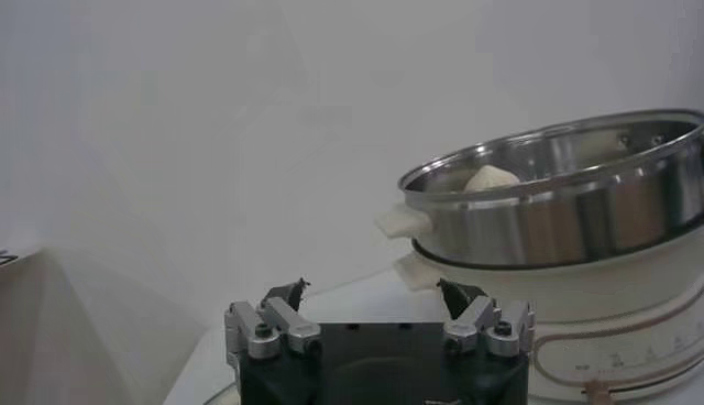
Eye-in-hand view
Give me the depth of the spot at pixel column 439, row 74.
69.0 centimeters
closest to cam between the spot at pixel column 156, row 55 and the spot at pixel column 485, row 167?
the spot at pixel column 485, row 167
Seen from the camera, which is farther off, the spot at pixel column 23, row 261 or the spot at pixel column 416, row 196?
the spot at pixel column 23, row 261
